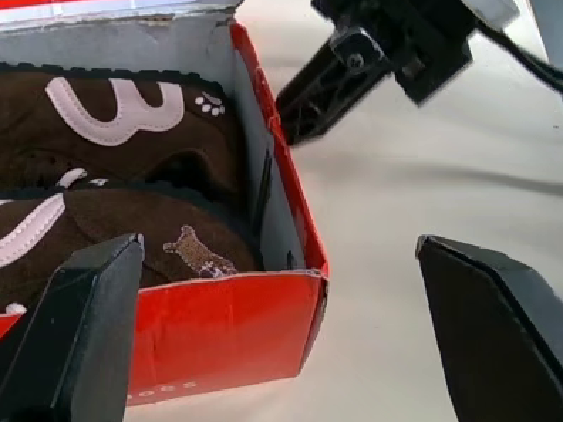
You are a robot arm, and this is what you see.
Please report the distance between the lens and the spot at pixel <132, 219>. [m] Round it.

It's roughly 0.20 m from the lens.

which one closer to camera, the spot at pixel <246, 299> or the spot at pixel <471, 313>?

The nearer one is the spot at pixel <471, 313>.

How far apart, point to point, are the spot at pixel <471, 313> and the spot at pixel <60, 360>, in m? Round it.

I get 0.06 m.

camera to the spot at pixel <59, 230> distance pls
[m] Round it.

0.19 m, roughly.

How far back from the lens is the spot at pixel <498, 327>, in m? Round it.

About 0.08 m.

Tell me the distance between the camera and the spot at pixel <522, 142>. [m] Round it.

It's roughly 0.34 m from the lens.

